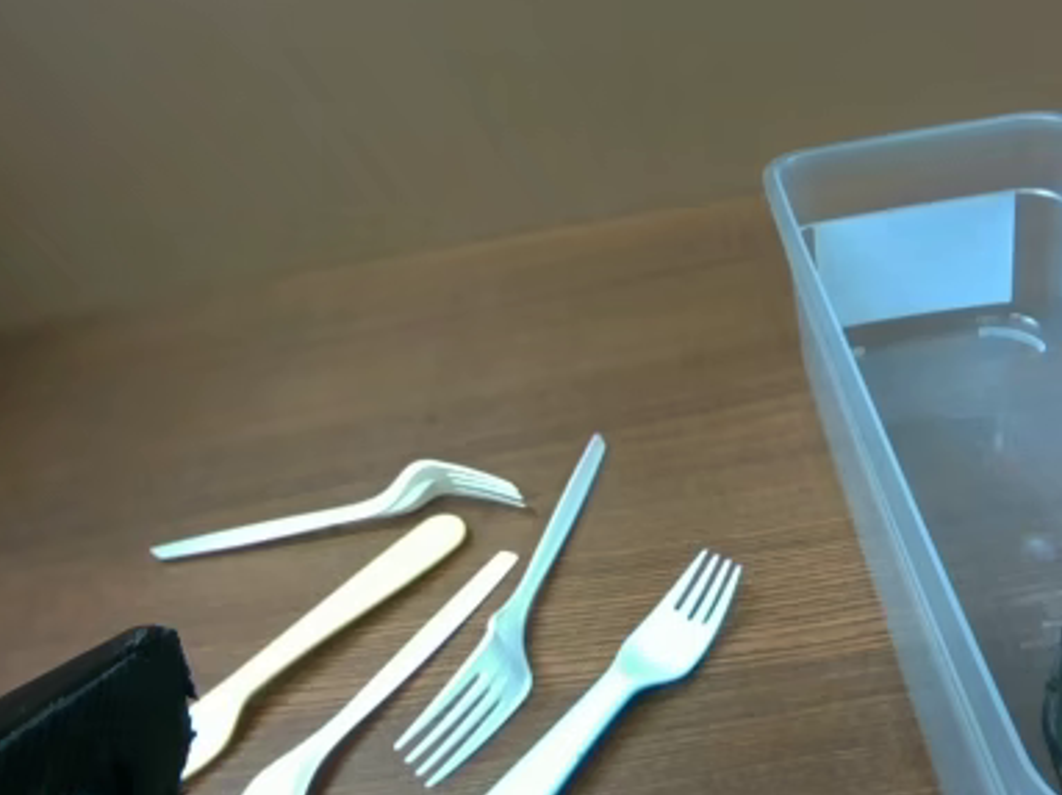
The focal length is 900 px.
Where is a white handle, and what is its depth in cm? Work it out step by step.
Pixel: (414, 555)
Endpoints: (231, 691), (459, 520)
Size in the image = √((459 − 231)² + (691 − 520)²) = 285 px
Physical size ≈ 10.4 cm
Depth = focal length × physical size ÷ size in the image = 900 × 10.4 ÷ 285 = 32.8 cm
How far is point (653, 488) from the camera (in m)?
0.38
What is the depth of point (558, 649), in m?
0.31
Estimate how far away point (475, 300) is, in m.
0.55
